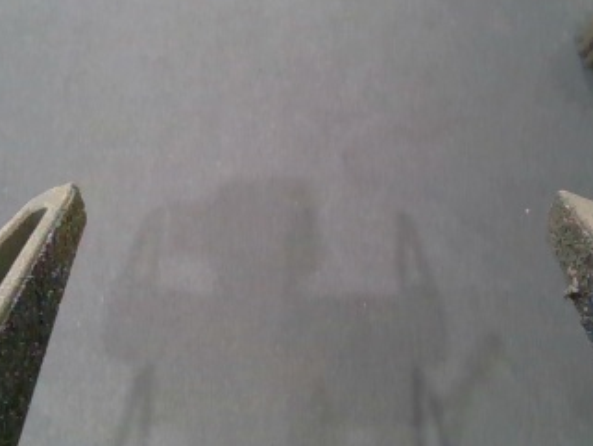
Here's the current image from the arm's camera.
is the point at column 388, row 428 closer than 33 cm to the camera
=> Yes.
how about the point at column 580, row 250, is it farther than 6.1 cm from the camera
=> Yes.
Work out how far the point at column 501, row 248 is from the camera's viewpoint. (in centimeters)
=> It's about 25.2 cm away.
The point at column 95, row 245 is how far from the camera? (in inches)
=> Depth: 9.5 in.
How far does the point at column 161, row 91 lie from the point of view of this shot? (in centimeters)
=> Estimated at 27.3 cm.
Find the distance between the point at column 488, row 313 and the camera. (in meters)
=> About 0.240 m.
